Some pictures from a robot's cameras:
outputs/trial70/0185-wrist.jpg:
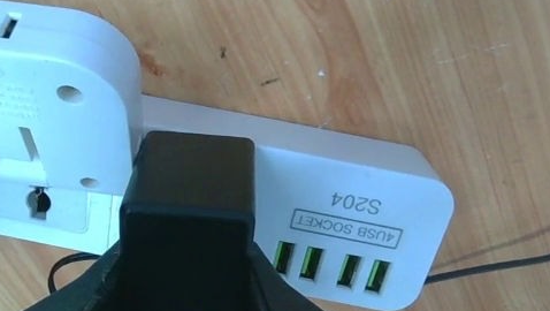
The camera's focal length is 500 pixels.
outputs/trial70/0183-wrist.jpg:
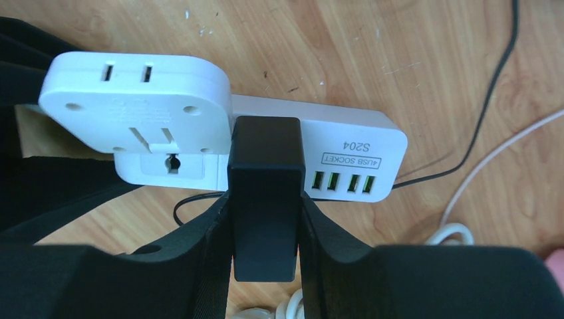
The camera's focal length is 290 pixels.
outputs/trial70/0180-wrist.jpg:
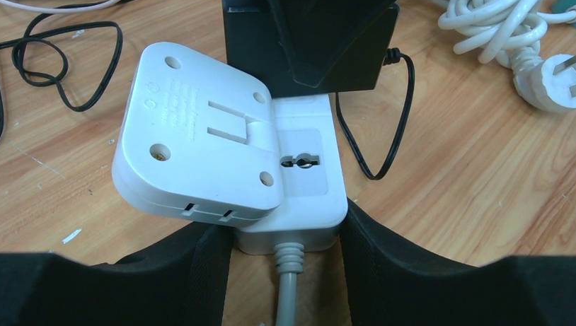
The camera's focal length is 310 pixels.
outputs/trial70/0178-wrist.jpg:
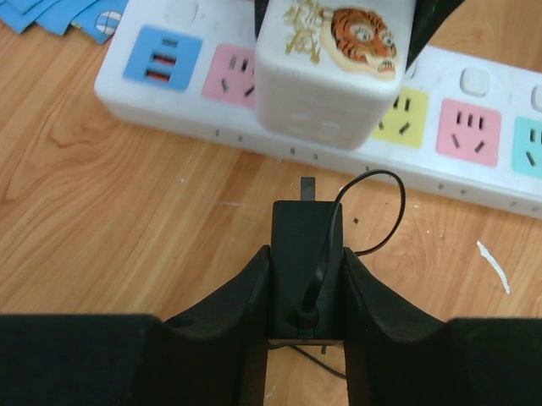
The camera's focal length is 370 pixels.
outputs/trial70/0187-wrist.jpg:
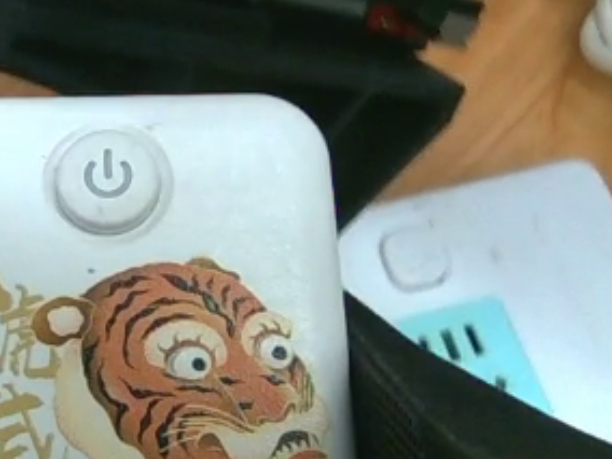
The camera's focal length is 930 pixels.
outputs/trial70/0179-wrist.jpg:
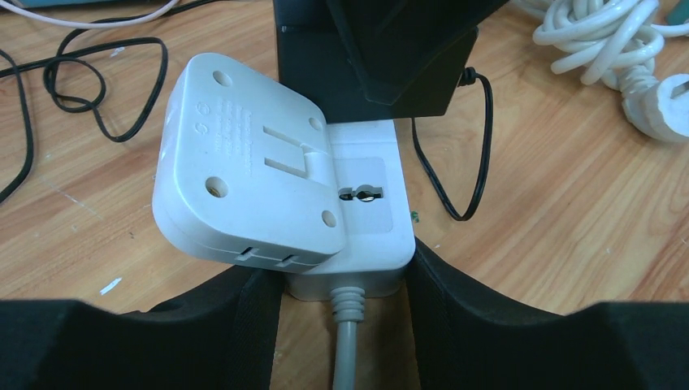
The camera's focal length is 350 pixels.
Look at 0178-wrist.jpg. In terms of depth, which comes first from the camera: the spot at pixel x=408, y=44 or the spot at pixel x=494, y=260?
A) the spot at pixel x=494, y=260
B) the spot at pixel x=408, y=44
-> B
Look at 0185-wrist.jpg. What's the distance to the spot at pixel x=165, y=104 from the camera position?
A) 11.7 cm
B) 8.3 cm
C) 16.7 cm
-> C
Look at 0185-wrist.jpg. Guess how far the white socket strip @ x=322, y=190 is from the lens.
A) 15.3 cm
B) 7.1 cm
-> A
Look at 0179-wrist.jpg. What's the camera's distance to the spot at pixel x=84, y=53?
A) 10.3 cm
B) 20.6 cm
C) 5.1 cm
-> B
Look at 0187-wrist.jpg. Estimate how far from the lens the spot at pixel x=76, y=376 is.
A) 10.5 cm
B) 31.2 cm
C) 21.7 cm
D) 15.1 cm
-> A
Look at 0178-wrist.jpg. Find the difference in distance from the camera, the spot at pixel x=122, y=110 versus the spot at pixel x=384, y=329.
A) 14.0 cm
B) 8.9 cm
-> A
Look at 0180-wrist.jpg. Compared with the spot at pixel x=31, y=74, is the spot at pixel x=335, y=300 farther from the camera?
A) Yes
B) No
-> B
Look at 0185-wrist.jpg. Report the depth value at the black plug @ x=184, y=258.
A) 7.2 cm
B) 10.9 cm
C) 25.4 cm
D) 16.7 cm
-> B
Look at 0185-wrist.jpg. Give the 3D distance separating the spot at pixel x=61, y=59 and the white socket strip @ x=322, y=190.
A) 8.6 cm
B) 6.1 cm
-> A
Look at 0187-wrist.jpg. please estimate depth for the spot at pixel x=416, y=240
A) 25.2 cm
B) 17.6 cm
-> A
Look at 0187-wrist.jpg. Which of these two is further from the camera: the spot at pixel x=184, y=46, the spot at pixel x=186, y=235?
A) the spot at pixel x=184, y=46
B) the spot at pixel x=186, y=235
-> A
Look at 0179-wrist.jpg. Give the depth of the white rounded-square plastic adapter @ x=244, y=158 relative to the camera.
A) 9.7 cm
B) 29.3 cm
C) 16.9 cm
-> A
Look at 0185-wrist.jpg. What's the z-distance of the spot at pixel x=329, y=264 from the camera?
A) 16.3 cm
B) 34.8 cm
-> A
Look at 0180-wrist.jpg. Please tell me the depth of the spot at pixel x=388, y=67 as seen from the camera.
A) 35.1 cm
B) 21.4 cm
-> B
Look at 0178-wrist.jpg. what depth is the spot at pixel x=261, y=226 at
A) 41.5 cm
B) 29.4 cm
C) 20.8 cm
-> C
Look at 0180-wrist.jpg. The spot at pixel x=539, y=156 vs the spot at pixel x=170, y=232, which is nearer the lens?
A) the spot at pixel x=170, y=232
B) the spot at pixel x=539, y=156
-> A
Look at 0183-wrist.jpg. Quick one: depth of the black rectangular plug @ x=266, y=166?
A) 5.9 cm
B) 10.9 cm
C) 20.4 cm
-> B
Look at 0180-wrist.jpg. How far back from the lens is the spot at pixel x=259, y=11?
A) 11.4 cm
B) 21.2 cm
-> A
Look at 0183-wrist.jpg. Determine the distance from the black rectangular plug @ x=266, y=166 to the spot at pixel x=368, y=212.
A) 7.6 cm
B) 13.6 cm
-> B
